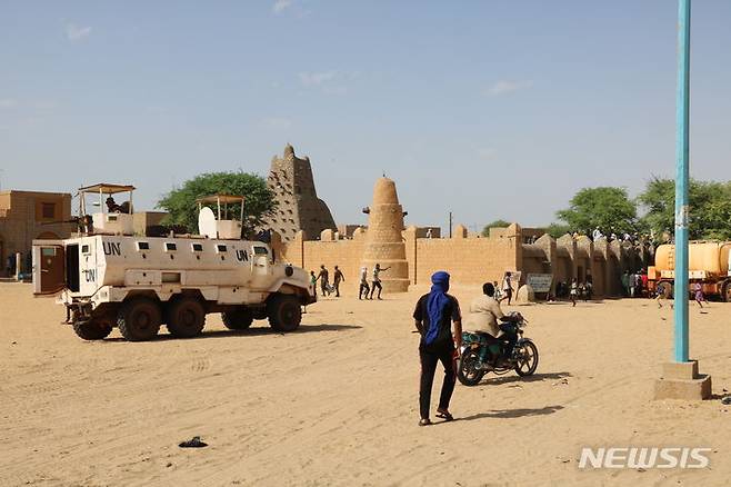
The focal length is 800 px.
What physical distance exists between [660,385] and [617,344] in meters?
7.51

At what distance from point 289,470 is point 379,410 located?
2.75 meters

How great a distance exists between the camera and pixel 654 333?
19.6 meters

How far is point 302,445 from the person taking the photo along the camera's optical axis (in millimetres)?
7730

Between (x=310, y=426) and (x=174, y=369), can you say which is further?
(x=174, y=369)

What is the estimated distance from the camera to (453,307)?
866 centimetres

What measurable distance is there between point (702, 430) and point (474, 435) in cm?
223

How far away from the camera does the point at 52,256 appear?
18422 mm

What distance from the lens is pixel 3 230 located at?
6394 centimetres

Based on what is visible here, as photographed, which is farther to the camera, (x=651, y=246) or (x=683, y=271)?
(x=651, y=246)

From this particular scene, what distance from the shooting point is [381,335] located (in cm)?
1923

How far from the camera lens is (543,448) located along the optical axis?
7.41 m

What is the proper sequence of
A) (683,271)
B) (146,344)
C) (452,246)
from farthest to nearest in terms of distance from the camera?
1. (452,246)
2. (146,344)
3. (683,271)

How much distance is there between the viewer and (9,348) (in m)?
16.7

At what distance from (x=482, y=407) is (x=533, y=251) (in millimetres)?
29522

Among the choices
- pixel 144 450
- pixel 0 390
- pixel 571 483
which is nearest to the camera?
pixel 571 483

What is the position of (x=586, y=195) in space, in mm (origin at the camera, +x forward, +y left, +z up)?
(68375, -18788, 4117)

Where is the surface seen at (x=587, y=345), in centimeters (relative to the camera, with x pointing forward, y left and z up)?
(1661, -459, -210)

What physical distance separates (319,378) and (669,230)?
4759cm

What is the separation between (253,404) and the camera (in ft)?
33.2

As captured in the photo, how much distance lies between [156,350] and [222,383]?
4.63m

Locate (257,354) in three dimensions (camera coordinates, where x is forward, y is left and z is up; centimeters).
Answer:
(1564, 211, -215)

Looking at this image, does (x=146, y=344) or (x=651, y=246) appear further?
(x=651, y=246)
